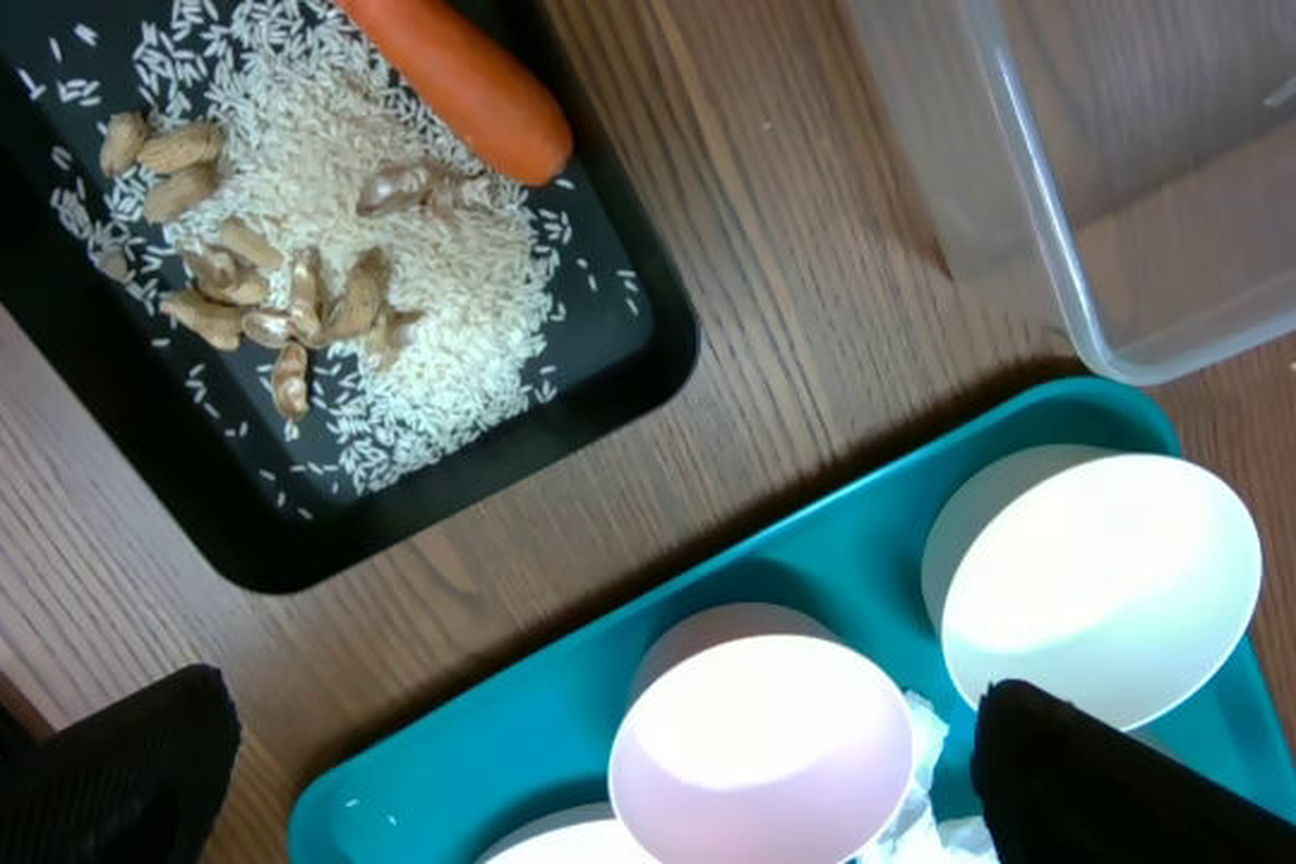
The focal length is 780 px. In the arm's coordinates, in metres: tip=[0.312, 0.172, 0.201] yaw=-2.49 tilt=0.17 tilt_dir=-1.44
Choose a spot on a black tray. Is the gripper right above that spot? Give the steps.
Black tray: at (630, 337)
Going straight down, the gripper lands at: (559, 355)
Offset right in the image ~ 0.026 m
Offset up in the image ~ 0.006 m
Image right, in the arm's axes = (cos(yaw), sin(yaw)) = (cos(-2.49), sin(-2.49)) = (-0.795, -0.606)
Image up, in the arm's axes = (-sin(yaw), cos(yaw)) = (0.606, -0.795)
Move = offset right * image right + offset up * image up = 0.026 * (-0.795, -0.606) + 0.006 * (0.606, -0.795) = (-0.017, -0.021) m
New position = tip + move = (0.312, 0.172) + (-0.017, -0.021) = (0.295, 0.151) m
Distance to move = sqrt((-0.017)**2 + (-0.021)**2) = 0.027 m
Lined up (within 0.02 m)? 0.027 >= 0.02, so no
